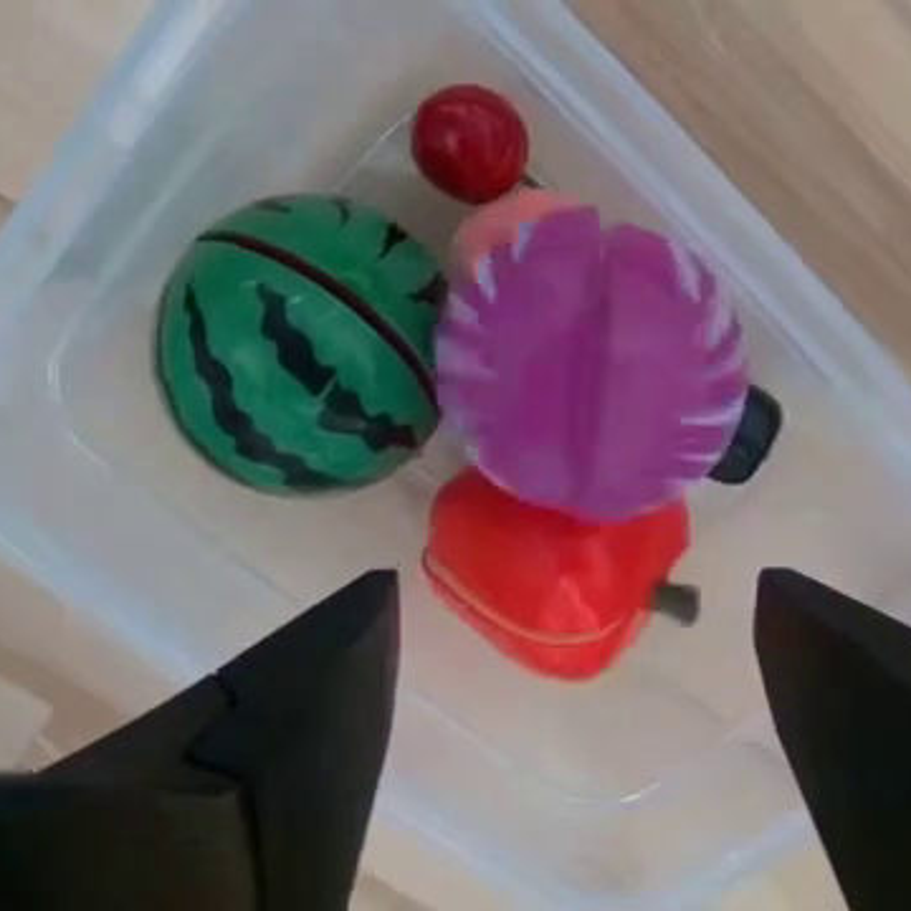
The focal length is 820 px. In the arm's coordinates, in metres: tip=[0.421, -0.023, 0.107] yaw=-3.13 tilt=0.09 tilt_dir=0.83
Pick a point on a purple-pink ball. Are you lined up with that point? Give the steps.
Purple-pink ball: pixel (590, 360)
Where the gripper would land: (589, 477)
Gap right in the picture ≈ -0.001 m
Gap up in the picture ≈ 0.021 m
Picture right, in the arm's axes = (cos(yaw), sin(yaw)) = (cos(-3.13), sin(-3.13)) = (-1.000, -0.012)
Picture up, in the arm's axes = (-sin(yaw), cos(yaw)) = (0.012, -1.000)
Move = gap right · picture right + gap up · picture up = -0.001 · (-1.000, -0.012) + 0.021 · (0.012, -1.000) = (0.001, -0.021) m
New position = tip + move = (0.421, -0.023) + (0.001, -0.021) = (0.422, -0.044) m
Length of the move = √(0.001² + (-0.021)²) = 0.021 m
Lined up (within 0.02 m)? 0.021 ≥ 0.02, so no
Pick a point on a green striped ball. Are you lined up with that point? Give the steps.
Green striped ball: pixel (292, 342)
Where the gripper would land: (589, 477)
Gap right in the picture ≈ -0.053 m
Gap up in the picture ≈ 0.022 m
Picture right, in the arm's axes = (cos(yaw), sin(yaw)) = (cos(-3.13), sin(-3.13)) = (-1.000, -0.012)
Picture up, in the arm's axes = (-sin(yaw), cos(yaw)) = (0.012, -1.000)
Move = gap right · picture right + gap up · picture up = -0.053 · (-1.000, -0.012) + 0.022 · (0.012, -1.000) = (0.053, -0.021) m
New position = tip + move = (0.421, -0.023) + (0.053, -0.021) = (0.474, -0.044) m
Length of the move = √(0.053² + (-0.021)²) = 0.057 m
Lined up (within 0.02 m)? 0.057 ≥ 0.02, so no
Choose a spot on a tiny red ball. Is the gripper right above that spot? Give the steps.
Tiny red ball: pixel (469, 140)
Where the gripper would land: (589, 477)
Gap right in the picture ≈ -0.026 m
Gap up in the picture ≈ 0.052 m
Picture right, in the arm's axes = (cos(yaw), sin(yaw)) = (cos(-3.13), sin(-3.13)) = (-1.000, -0.012)
Picture up, in the arm's axes = (-sin(yaw), cos(yaw)) = (0.012, -1.000)
Move = gap right · picture right + gap up · picture up = -0.026 · (-1.000, -0.012) + 0.052 · (0.012, -1.000) = (0.027, -0.052) m
New position = tip + move = (0.421, -0.023) + (0.027, -0.052) = (0.448, -0.075) m
Length of the move = √(0.027² + (-0.052)²) = 0.059 m
Lined up (within 0.02 m)? 0.059 ≥ 0.02, so no
